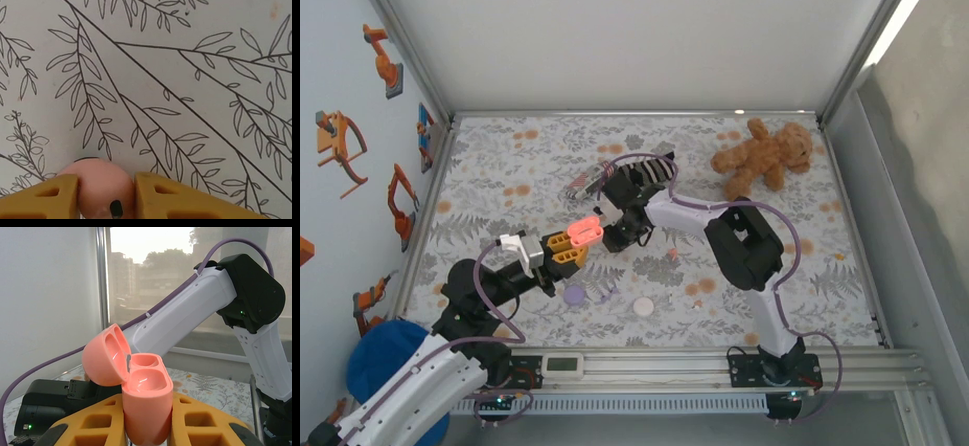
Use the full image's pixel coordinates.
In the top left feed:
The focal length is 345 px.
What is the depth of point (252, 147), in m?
0.086
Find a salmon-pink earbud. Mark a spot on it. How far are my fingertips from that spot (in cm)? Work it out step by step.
Where the fingertips would meet: at (106, 190), depth: about 9.4 cm
Salmon-pink earbud: at (101, 193), depth: about 8.4 cm
Forward = object depth - fingertip depth = 8.4 - 9.4 = -1.0 cm
Right of the fingertips: about -0.1 cm
Down from the fingertips: about -0.3 cm
Total distance = sqrt(forward^2 + right^2 + down^2) = sqrt((-1.0)^2 + (-0.1)^2 + (-0.3)^2) = 1.0 cm
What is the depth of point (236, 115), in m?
0.086
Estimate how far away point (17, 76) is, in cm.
10.0
